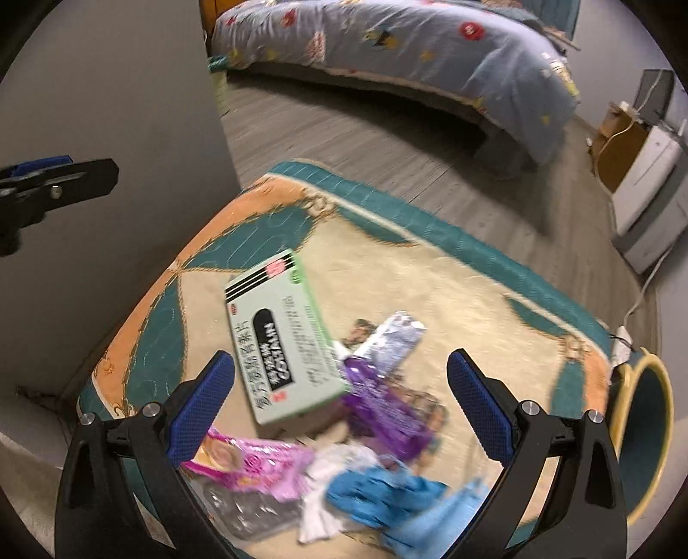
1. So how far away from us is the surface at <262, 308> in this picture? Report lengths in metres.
about 0.200 metres
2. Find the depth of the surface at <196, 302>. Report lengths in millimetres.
about 228 millimetres
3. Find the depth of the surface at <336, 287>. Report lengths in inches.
about 9.5 inches
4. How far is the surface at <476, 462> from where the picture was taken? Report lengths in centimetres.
about 15.9 centimetres
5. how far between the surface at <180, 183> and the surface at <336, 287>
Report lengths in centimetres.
about 31.0 centimetres
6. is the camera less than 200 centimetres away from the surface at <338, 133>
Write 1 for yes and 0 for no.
1
